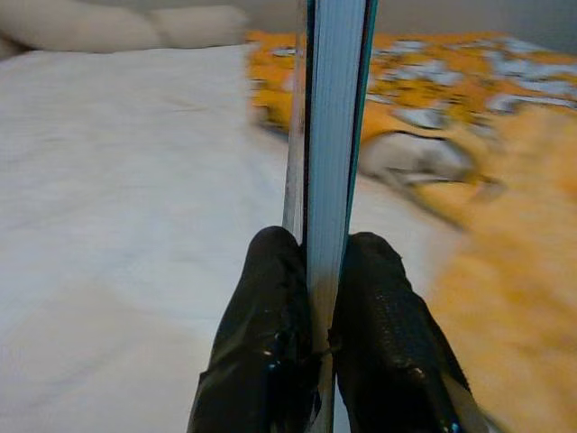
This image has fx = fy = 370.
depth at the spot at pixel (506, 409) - 238 millimeters
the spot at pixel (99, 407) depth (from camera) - 256 millimeters
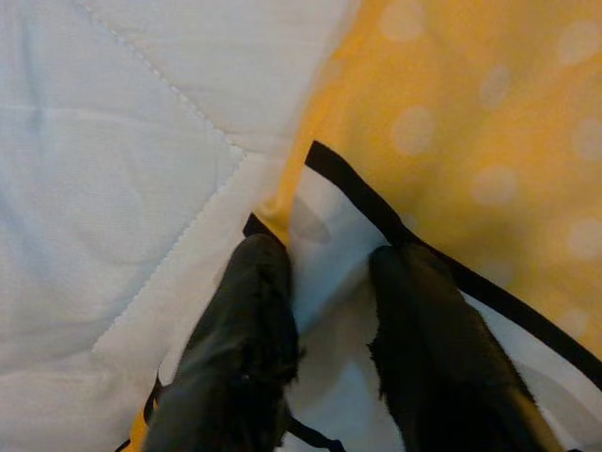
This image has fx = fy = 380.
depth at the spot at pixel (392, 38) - 85 millimeters
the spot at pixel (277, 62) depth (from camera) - 99 millimeters
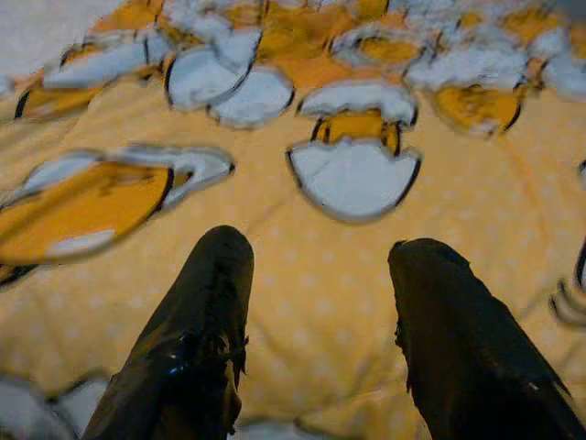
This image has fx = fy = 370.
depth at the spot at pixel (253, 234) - 309 millimeters
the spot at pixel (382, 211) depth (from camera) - 334 millimeters
